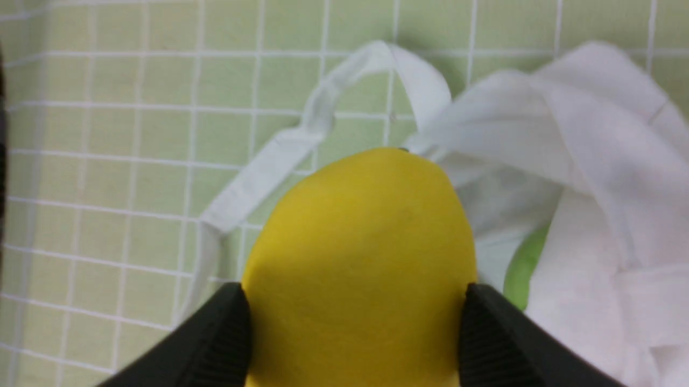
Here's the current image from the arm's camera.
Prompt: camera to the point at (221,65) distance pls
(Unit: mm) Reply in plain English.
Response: The point at (221,65) lies at roughly 356 millimeters from the camera.

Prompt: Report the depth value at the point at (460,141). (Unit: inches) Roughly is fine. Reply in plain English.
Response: Along the camera's viewing axis, the point at (460,141) is 10 inches out.

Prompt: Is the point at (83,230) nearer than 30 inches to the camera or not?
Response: yes

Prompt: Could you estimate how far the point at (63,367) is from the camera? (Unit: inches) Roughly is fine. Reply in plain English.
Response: The range from the camera to the point at (63,367) is 15 inches.

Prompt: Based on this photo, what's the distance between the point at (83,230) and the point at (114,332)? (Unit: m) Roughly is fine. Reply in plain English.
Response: The actual distance between the point at (83,230) and the point at (114,332) is close to 0.08 meters.

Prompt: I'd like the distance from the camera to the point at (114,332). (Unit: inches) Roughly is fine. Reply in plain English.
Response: In this image, the depth of the point at (114,332) is roughly 15 inches.

